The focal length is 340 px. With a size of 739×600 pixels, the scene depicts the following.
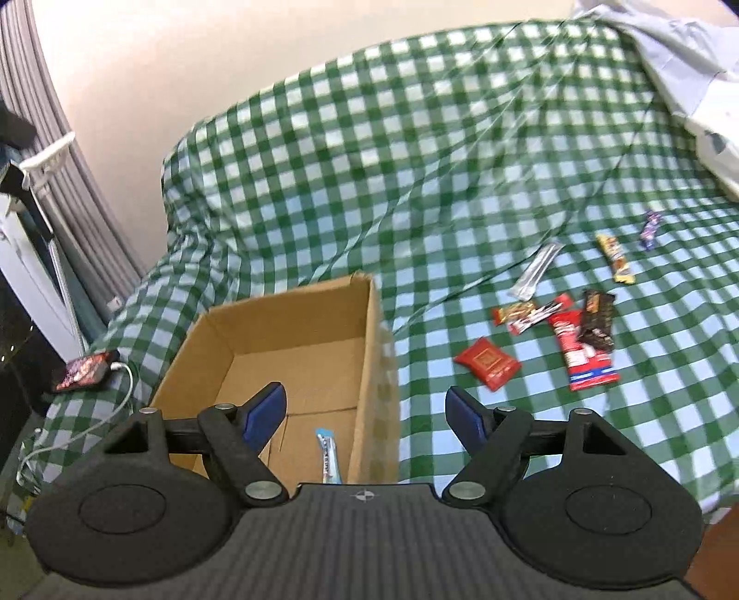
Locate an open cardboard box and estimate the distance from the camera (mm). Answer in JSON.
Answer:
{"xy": [296, 360], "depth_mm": 510}

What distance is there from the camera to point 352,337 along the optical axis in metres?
0.510

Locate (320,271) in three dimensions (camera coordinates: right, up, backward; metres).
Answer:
(-0.089, 0.073, -0.671)

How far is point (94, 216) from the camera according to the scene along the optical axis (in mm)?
822

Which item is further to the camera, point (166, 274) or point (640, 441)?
point (166, 274)

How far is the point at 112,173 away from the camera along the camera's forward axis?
2.720 ft

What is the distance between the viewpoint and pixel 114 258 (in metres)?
0.895

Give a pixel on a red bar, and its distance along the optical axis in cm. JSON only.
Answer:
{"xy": [579, 353], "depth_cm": 37.1}

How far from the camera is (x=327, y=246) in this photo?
70.3cm

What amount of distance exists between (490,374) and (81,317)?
102.8 cm

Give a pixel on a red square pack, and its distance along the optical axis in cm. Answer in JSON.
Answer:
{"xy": [488, 363], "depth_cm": 41.6}

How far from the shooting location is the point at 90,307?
2.520ft

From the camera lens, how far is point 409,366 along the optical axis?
0.471m

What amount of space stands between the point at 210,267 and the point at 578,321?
69.8 cm

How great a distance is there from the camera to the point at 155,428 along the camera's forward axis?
0.074 metres

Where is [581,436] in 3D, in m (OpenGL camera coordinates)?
(0.053, -0.032, -0.069)

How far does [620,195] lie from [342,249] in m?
0.607

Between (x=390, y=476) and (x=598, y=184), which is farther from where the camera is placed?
(x=598, y=184)

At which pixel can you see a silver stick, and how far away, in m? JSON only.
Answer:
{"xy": [537, 270], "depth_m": 0.515}

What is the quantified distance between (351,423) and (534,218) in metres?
0.476

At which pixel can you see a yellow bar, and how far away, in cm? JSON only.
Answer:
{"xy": [614, 252], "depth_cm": 45.8}

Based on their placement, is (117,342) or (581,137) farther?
(581,137)

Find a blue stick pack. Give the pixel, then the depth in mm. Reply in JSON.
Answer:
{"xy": [328, 455], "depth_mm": 358}
